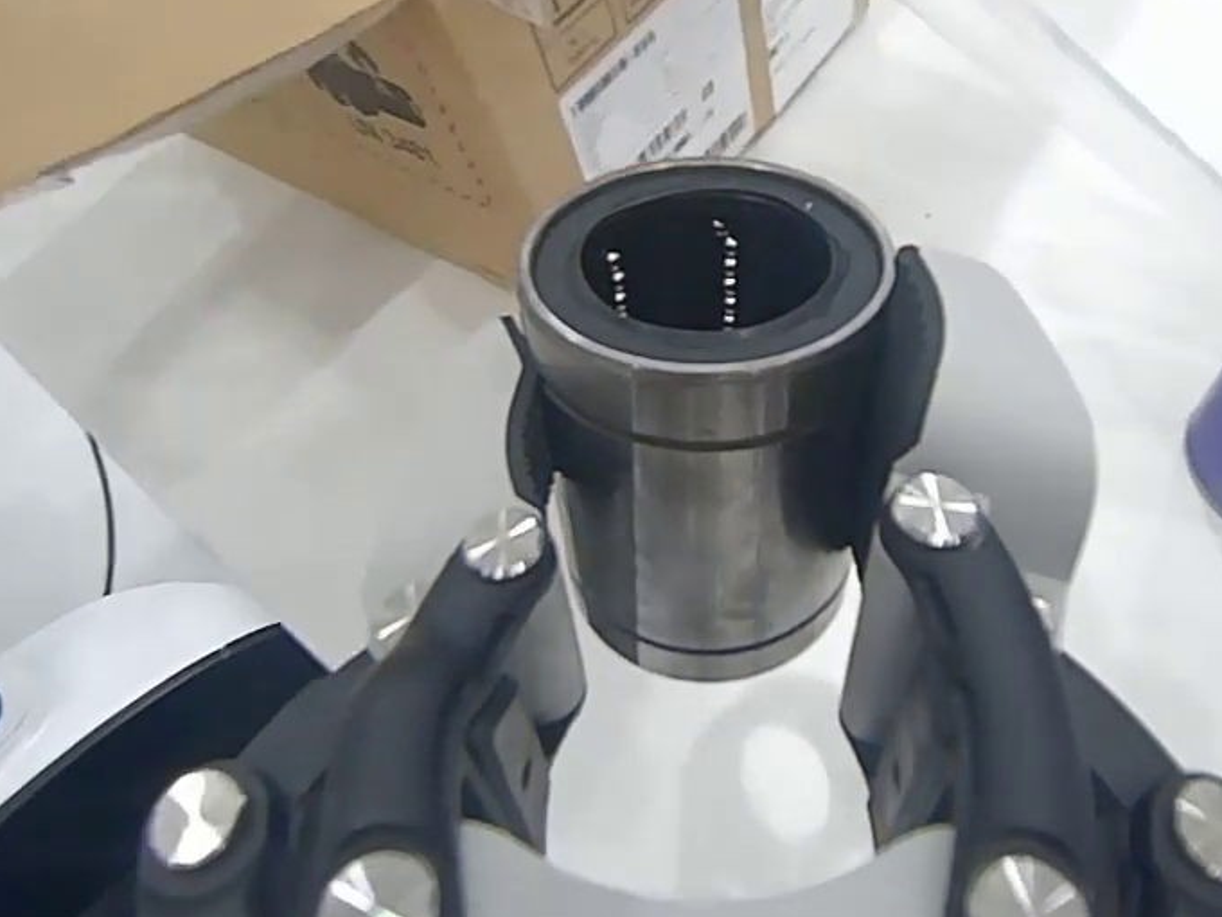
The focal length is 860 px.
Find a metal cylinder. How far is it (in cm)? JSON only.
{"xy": [748, 452], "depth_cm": 10.0}
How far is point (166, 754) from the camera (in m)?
0.558
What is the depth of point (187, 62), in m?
0.193
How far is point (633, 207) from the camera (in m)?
0.123
